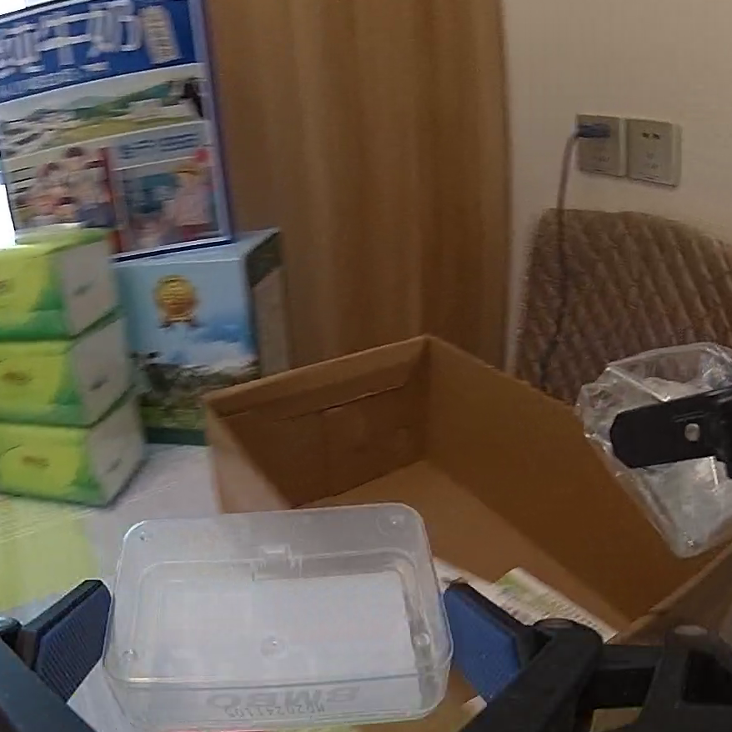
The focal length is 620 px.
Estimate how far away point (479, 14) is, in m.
0.749
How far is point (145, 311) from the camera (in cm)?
59.9
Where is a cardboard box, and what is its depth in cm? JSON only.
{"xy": [417, 423], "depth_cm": 57.1}
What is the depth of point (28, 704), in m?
0.072
